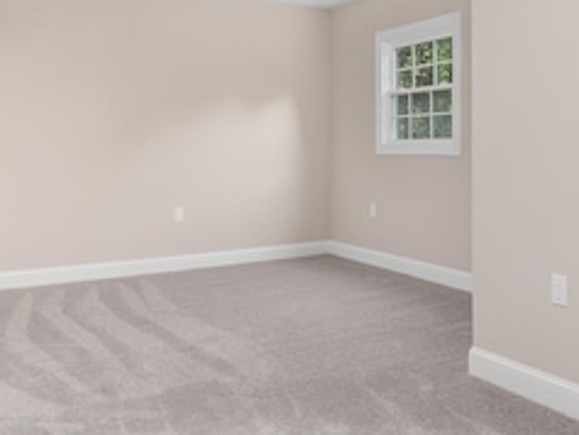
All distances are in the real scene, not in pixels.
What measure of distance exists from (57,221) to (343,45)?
3.08 meters

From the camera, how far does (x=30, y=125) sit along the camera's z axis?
5645mm

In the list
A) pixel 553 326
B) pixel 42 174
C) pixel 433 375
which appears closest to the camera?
pixel 553 326

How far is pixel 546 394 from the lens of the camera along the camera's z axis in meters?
2.83

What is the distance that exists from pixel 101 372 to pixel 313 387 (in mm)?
1088

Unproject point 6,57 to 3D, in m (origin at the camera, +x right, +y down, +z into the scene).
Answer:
(-2.23, -1.31, 5.50)

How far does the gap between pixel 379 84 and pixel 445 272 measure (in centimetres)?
186

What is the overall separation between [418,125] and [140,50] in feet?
8.37

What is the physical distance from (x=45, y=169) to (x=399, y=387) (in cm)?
378

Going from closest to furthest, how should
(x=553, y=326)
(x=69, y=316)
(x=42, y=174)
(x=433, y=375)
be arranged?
(x=553, y=326) → (x=433, y=375) → (x=69, y=316) → (x=42, y=174)

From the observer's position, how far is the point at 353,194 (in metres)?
6.53

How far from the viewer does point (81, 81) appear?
18.9 feet

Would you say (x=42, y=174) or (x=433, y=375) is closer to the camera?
(x=433, y=375)

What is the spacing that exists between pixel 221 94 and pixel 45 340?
2974 mm

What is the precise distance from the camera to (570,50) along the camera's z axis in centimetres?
258

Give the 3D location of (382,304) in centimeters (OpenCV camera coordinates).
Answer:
(67, 59, 472)

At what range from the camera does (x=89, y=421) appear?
2.93 meters

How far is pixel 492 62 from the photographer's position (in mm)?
3001

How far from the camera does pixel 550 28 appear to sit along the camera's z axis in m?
2.66

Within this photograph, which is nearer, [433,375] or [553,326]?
[553,326]

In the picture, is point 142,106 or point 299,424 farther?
point 142,106

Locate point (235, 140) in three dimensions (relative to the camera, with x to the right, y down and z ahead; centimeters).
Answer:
(-48, -76, 644)

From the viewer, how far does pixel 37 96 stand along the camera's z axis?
18.5 ft
